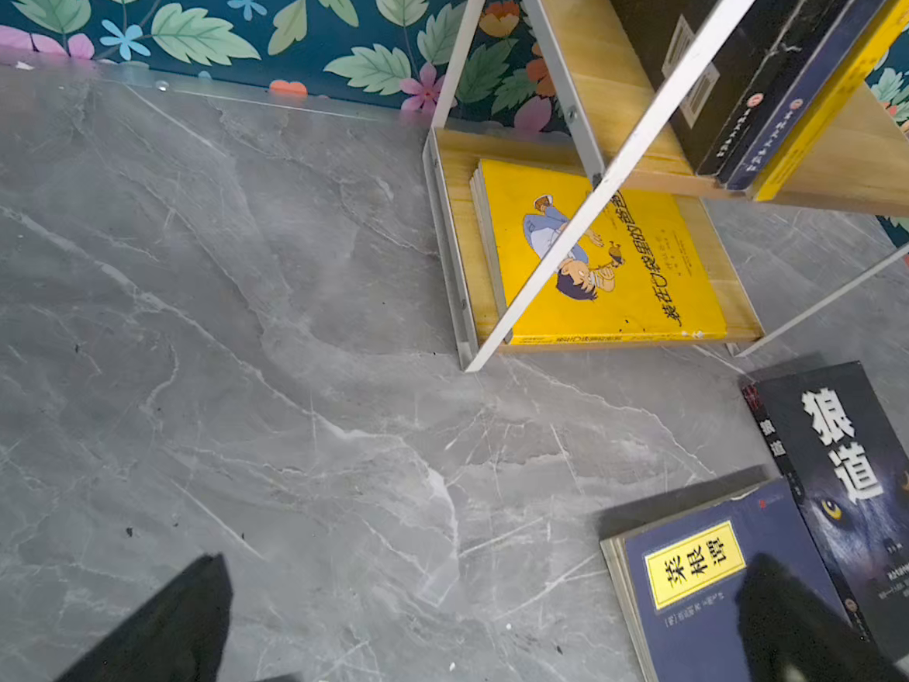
Sorting the image centre and the yellow book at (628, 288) by x ascending, which comes first, the centre or the object?
the centre
Suppose the yellow book is slid to the left in the camera's view while the gripper stays still. Relative to the gripper, is the yellow book moving toward it or away from it?
toward it
